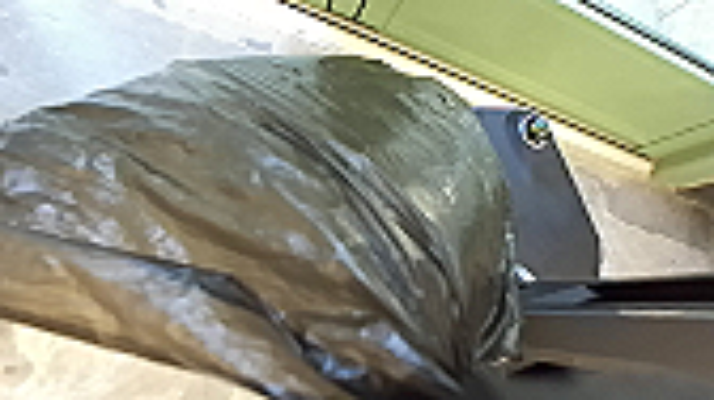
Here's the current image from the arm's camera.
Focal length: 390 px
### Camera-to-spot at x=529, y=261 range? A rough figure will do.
Around 566 millimetres.

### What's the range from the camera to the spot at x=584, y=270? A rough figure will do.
Around 600 millimetres.

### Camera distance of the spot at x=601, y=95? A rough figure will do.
Around 1010 millimetres.

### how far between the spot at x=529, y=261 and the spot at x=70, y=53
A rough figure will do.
Around 870 millimetres.

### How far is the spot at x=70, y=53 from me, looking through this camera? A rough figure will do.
Around 708 millimetres.

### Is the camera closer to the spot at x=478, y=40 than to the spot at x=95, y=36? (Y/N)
N.

